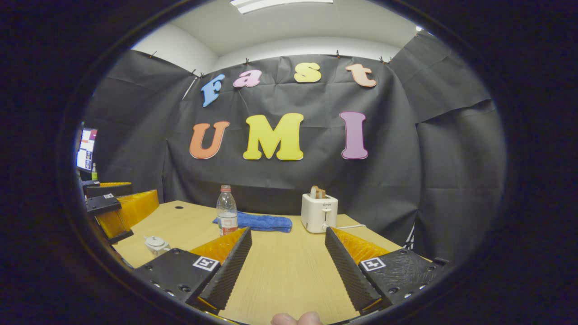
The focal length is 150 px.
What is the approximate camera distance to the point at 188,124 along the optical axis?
95.8 centimetres

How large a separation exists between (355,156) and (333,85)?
580mm

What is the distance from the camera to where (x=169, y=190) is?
88.6 cm

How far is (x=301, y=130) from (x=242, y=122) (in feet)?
1.294

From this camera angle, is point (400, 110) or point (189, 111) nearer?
point (400, 110)

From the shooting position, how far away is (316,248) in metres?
0.440

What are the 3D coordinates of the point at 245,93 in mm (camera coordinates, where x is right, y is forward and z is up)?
(-298, 894, 688)

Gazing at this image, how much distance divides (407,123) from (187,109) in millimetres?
1719

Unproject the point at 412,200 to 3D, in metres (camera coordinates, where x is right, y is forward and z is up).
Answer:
(0.769, 0.662, -0.165)

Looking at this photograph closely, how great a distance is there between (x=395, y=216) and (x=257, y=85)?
1383 mm

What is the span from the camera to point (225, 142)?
88.8cm

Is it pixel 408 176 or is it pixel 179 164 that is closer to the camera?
pixel 408 176

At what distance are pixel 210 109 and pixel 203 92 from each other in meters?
0.304

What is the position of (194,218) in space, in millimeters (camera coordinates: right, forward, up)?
(-468, 619, -242)

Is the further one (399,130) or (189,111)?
(189,111)

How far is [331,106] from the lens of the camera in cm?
79.6

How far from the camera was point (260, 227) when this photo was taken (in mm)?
585

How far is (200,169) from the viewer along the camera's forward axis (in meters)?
0.898

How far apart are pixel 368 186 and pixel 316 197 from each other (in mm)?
345

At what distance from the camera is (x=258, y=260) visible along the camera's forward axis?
0.349m

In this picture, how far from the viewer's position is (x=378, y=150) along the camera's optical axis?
0.727 metres
